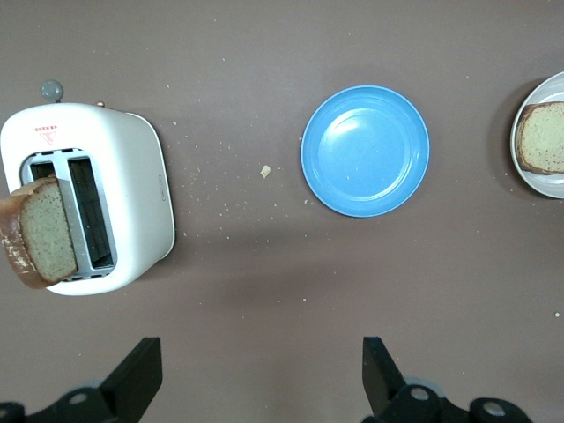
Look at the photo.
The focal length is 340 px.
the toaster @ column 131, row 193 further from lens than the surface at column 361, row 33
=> no
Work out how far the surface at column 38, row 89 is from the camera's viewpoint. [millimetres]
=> 510 millimetres
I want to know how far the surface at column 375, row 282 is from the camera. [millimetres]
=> 583 millimetres
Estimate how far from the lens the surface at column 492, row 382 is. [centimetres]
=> 62.3 centimetres
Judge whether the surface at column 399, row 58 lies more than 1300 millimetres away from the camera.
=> no
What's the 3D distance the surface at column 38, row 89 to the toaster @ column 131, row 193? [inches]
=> 10.8 inches
